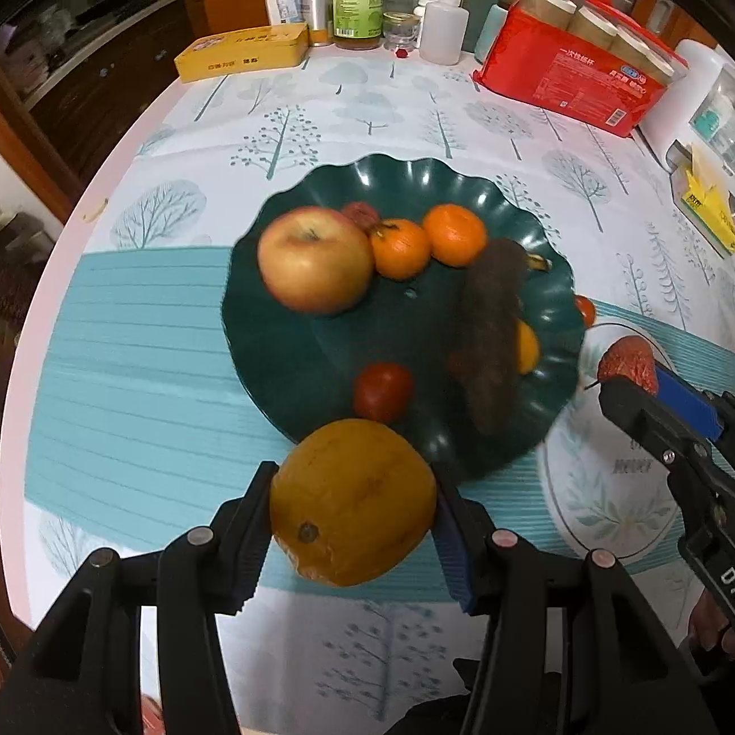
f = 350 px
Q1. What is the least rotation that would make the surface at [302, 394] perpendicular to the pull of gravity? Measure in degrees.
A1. 27 deg

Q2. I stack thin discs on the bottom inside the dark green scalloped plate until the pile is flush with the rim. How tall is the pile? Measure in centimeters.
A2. 2 centimeters

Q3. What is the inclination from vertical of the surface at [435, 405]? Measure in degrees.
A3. 82 deg

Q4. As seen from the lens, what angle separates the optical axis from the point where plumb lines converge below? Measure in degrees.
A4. 17 deg

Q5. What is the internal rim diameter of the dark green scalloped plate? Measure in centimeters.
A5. 23 centimeters

